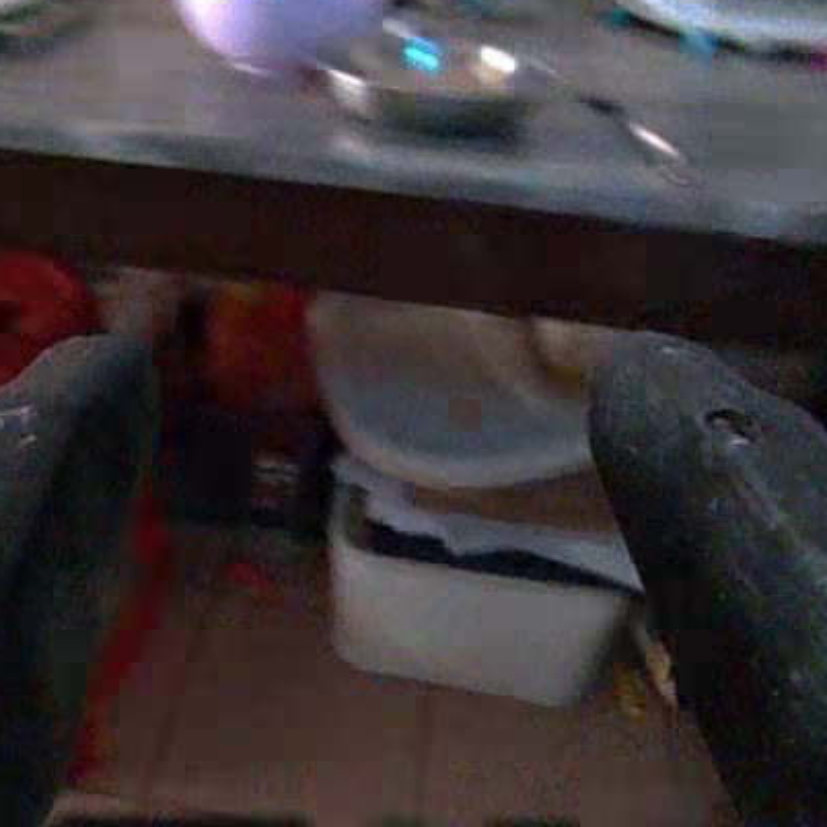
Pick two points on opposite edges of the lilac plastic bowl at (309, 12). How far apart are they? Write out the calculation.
Actual size ~ 12.3 cm
Edge pixels: (180, 12), (383, 12)
Size in pixels = 383 - 180 = 203 px
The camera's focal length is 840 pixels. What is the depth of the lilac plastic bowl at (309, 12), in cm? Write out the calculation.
Depth = focal length * actual size / size in pixels = 840 * 12.3 / 203 = 50.9 cm
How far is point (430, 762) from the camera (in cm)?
86.9
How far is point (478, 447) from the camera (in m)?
0.846
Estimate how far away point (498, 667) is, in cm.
90.2
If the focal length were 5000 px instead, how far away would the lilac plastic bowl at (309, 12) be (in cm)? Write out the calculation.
Depth = focal length * actual size / size in pixels = 5000 * 12.3 / 203 = 303.0 cm
